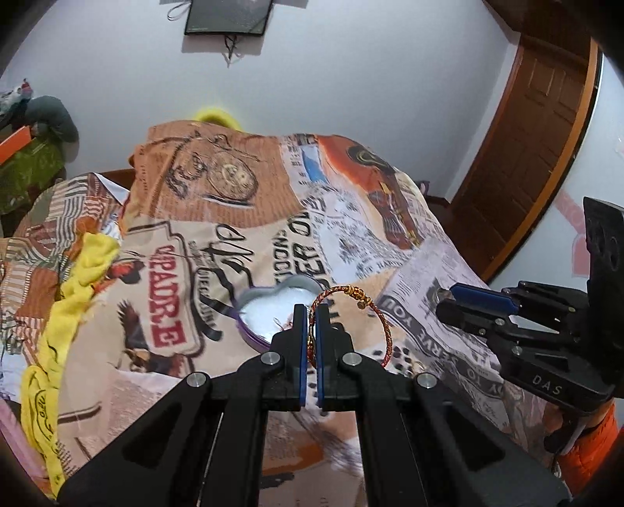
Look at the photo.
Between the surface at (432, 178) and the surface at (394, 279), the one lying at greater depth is the surface at (432, 178).
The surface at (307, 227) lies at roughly 38.2 cm from the camera.
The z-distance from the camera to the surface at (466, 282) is 35.6 cm.
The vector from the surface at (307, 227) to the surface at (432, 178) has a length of 191.9 cm.
